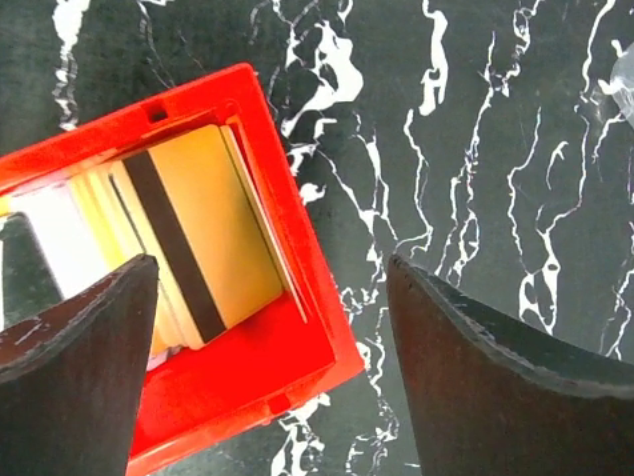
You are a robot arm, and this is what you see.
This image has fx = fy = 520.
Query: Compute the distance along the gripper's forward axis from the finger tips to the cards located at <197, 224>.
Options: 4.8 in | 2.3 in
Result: 2.3 in
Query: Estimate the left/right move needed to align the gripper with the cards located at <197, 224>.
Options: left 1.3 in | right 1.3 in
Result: left 1.3 in
